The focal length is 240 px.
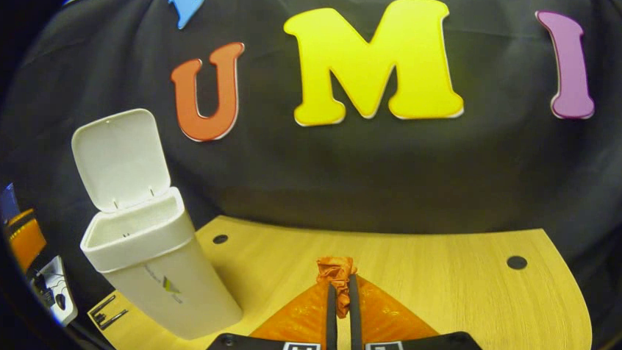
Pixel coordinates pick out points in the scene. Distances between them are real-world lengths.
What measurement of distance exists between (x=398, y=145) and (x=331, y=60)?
0.260 meters

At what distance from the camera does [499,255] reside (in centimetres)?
40.2

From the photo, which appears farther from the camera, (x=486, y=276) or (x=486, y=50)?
(x=486, y=276)

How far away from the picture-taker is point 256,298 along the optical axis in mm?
447

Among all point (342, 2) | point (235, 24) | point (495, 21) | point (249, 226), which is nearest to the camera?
point (495, 21)

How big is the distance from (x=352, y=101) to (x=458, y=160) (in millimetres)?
270

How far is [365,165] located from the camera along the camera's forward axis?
0.522 m

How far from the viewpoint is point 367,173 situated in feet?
1.733

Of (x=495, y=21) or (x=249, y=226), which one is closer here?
(x=495, y=21)

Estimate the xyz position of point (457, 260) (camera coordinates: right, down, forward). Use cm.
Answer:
(33.6, 23.2, 43.9)

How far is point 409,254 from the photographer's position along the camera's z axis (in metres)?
0.510

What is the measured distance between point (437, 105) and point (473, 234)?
0.409 meters

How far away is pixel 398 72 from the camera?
0.408 m

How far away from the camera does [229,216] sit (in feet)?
2.709

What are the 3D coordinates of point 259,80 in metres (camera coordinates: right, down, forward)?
(-0.138, -0.270, 0.548)

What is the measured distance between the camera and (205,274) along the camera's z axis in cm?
33.5

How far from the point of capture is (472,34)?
309 mm

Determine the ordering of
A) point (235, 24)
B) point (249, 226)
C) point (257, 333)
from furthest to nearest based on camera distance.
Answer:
1. point (249, 226)
2. point (235, 24)
3. point (257, 333)

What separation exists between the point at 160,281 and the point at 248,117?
48.4 centimetres

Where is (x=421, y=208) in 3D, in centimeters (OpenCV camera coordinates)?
(26.8, 9.4, 52.3)

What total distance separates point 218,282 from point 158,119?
76.6cm

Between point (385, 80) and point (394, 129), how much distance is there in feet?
0.387
